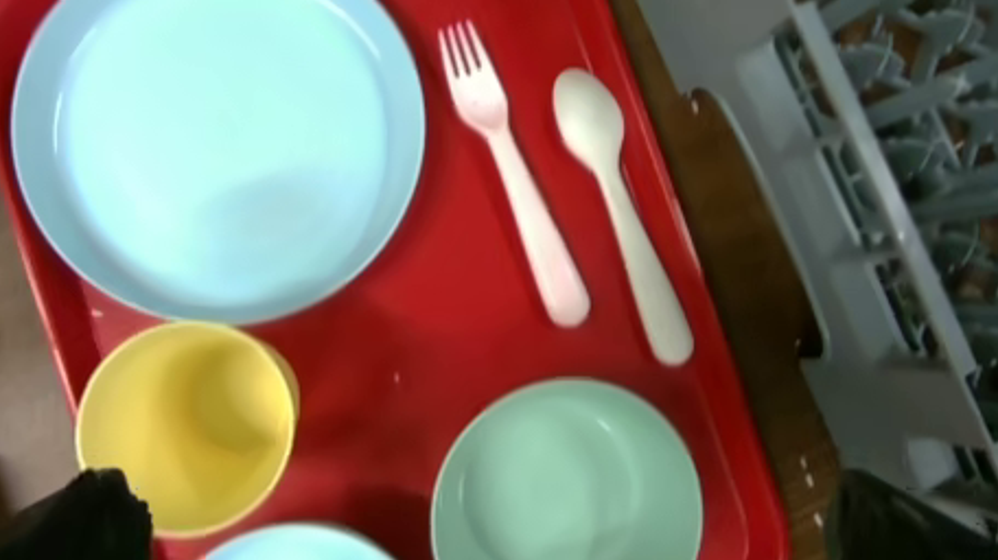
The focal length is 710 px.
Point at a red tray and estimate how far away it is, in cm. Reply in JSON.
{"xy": [377, 386], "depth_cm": 34.3}
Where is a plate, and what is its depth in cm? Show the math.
Pixel: (219, 123)
Edge pixels: (12, 127), (423, 127)
Size in pixels = 423 - 12 = 411 px
Real size ≈ 18.4 cm
Distance from the camera = focal length * real size / size in pixels = 710 * 18.4 / 411 = 31.8 cm
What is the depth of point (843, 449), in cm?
36.5
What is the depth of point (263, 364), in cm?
33.2
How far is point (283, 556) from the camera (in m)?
0.322
